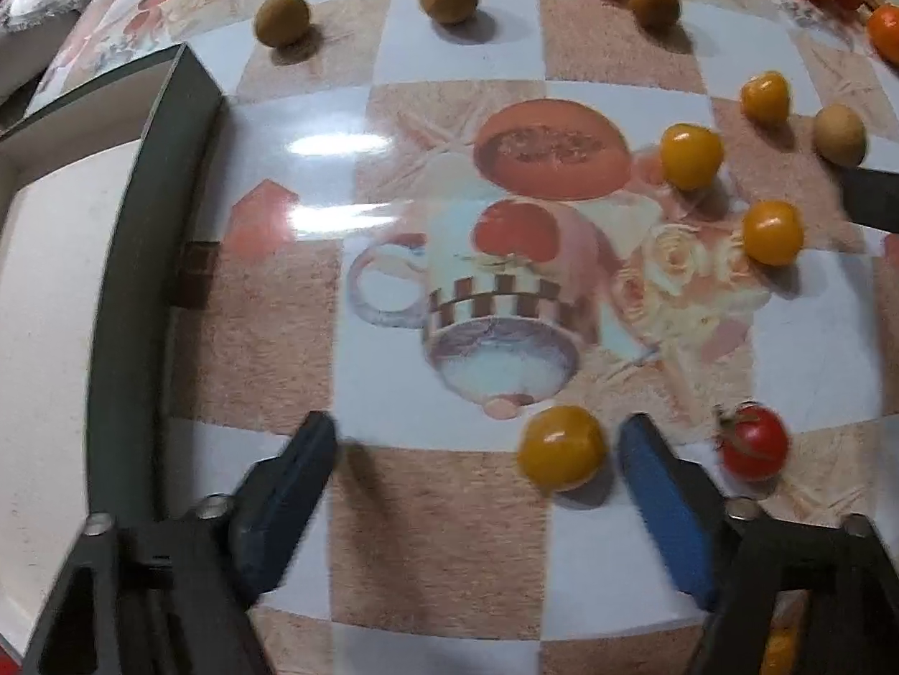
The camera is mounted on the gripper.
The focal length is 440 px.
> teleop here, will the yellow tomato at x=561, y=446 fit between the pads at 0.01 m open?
nope
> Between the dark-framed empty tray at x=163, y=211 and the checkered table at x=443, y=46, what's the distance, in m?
0.13 m
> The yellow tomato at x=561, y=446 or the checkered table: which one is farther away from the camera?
the checkered table
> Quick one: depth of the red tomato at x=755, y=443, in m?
0.10 m
